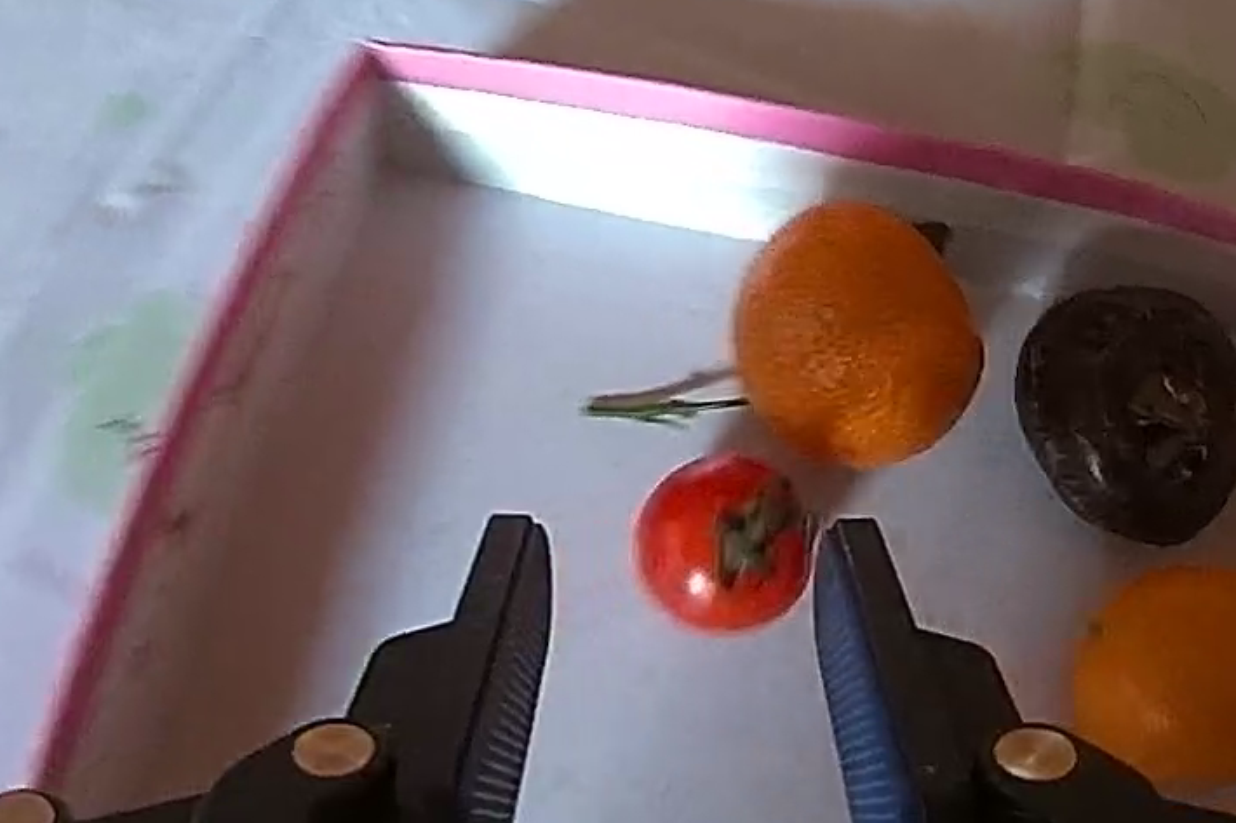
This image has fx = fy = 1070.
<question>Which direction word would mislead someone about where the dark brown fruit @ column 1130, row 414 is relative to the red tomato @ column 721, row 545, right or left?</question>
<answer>left</answer>
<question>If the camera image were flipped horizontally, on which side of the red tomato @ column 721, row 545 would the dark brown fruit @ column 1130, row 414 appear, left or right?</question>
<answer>left</answer>
